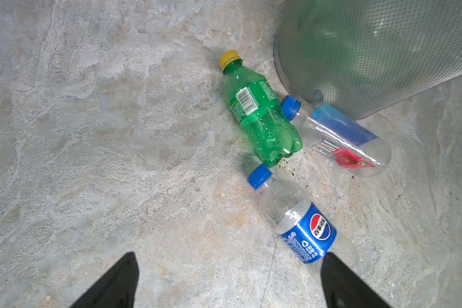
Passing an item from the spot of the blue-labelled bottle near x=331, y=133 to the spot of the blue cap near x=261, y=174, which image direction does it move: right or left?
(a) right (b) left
(b) left
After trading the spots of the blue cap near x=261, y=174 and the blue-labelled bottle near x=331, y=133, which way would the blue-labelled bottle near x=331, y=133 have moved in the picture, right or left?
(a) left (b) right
(a) left
